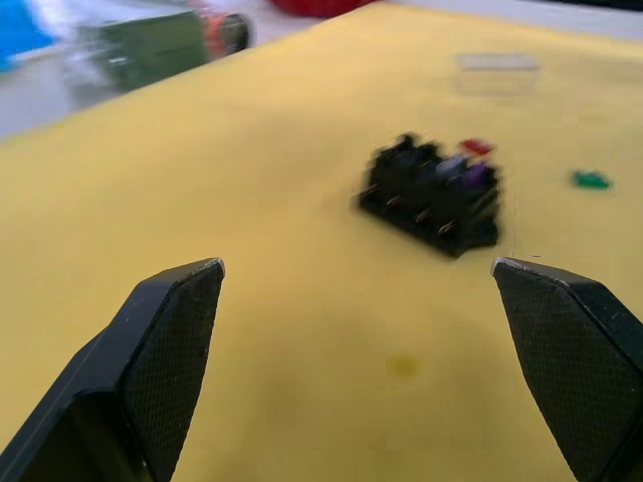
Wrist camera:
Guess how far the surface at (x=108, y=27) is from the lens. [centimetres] The surface at (x=108, y=27) sits about 37.5 centimetres away.
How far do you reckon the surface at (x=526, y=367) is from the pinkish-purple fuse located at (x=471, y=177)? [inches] ~4.6 inches
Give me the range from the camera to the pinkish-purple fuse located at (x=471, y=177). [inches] Estimated at 7.3 inches.
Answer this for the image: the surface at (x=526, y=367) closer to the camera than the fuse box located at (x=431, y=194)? yes
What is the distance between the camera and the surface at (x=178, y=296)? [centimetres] About 7.3 centimetres from the camera.
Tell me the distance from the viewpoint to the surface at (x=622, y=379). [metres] It's about 0.060 metres away.
